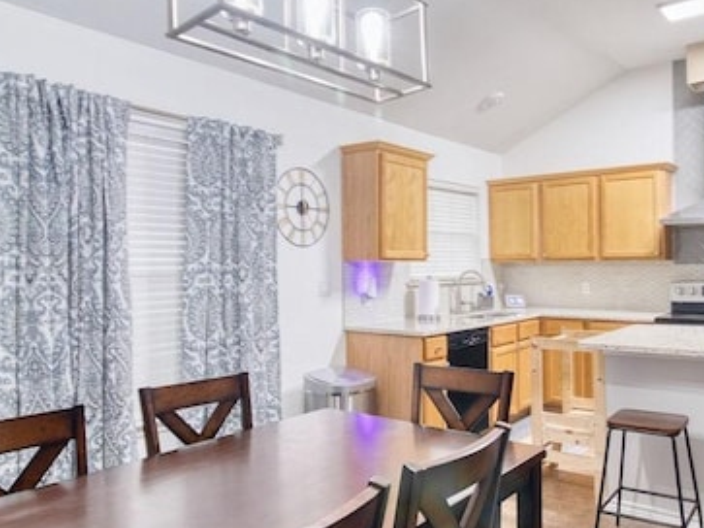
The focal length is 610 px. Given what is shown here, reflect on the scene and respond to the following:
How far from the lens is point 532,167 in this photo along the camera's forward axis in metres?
6.34

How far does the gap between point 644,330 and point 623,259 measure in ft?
7.20

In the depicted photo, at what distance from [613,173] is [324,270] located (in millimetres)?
2943

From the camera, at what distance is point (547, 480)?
12.7 feet

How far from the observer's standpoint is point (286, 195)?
4225mm

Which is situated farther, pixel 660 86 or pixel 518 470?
pixel 660 86

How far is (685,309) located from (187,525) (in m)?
5.03

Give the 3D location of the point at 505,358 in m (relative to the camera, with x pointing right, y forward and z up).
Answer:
(1.34, 5.22, -0.82)

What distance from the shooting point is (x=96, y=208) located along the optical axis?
10.0ft

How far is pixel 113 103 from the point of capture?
3168 millimetres

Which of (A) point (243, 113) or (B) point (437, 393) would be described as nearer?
(B) point (437, 393)

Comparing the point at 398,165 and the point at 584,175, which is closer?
the point at 398,165

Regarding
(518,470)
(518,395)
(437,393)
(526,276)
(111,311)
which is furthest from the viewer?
(526,276)

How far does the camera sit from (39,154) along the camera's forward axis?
2.85 meters

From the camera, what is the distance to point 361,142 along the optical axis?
4735 millimetres

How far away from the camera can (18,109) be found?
9.22 ft

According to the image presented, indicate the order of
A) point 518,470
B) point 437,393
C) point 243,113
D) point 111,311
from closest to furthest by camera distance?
1. point 518,470
2. point 437,393
3. point 111,311
4. point 243,113

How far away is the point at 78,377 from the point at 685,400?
304 cm

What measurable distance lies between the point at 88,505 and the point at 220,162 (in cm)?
238

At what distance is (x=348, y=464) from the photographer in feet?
6.27

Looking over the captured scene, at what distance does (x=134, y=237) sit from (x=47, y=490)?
1872 mm

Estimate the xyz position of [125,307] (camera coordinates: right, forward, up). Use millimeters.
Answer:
(-1133, 3133, -222)

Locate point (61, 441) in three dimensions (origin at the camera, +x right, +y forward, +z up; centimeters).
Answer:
(-91, 197, -56)
